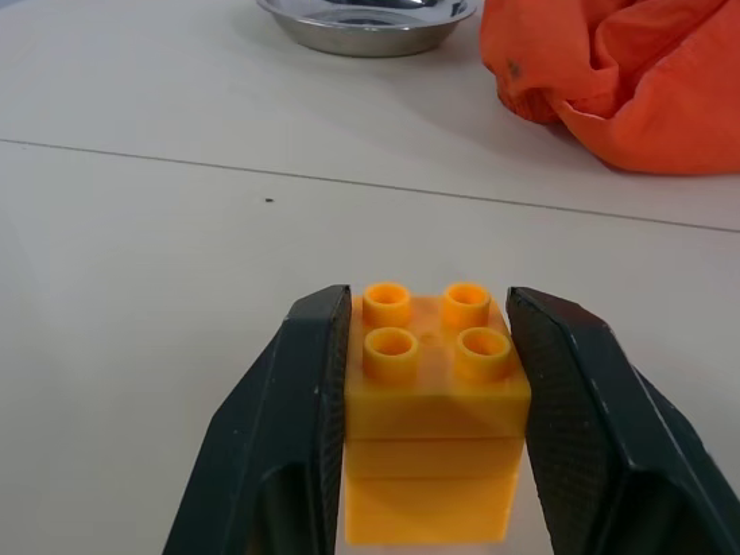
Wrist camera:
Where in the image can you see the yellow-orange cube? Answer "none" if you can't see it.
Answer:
column 432, row 398
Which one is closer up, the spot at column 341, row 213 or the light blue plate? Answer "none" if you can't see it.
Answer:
none
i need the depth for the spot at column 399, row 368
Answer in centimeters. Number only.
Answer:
8.7
